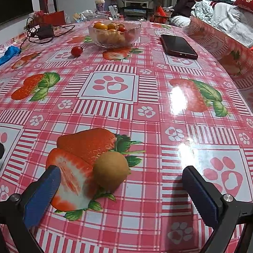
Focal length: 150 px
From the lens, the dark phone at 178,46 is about 300 millimetres away.
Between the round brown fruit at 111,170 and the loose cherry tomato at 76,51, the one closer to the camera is the round brown fruit.
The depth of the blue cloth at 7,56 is 311 millimetres.
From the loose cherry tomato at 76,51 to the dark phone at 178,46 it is 235 millimetres.
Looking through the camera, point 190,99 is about 180 millimetres away.
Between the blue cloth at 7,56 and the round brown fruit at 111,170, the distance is 502 millimetres.
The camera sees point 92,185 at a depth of 106 millimetres.
